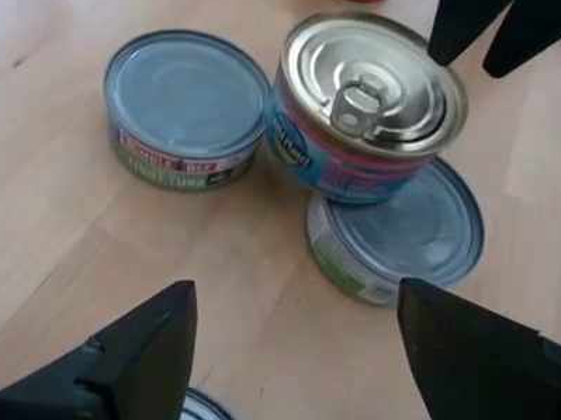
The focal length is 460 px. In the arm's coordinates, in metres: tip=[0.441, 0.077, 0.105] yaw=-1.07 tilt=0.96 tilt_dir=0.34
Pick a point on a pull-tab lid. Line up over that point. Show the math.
Pull-tab lid: at (374, 86)
Spot straight below the gripper: (219, 395)
Error right in the picture: about 0.048 m
Error up in the picture: about 0.114 m
Picture right, in the arm's axes = (cos(yaw), sin(yaw)) = (cos(-1.07), sin(-1.07)) = (0.480, -0.877)
Picture up, in the arm's axes = (-sin(yaw), cos(yaw)) = (0.877, 0.480)
Move = error right * picture right + error up * picture up = 0.048 * (0.480, -0.877) + 0.114 * (0.877, 0.480) = (0.123, 0.013) m
Goal = tip + move = (0.441, 0.077) + (0.123, 0.013) = (0.564, 0.090) m
Distance to move = sqrt(0.123^2 + 0.013^2) = 0.124 m
Lined up before moving (within 0.02 m)? 0.124 >= 0.02, so no
